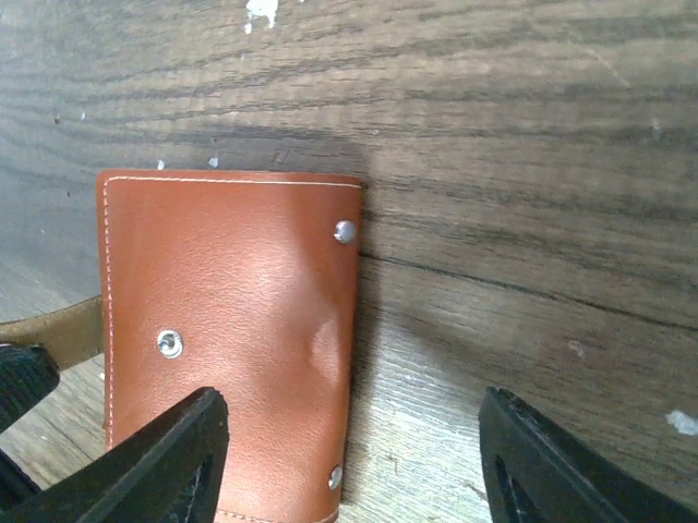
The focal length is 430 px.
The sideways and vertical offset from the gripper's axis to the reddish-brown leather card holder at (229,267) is 1.4 in to the left and 0.8 in up.
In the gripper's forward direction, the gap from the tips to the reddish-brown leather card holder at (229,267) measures 1.3 in.
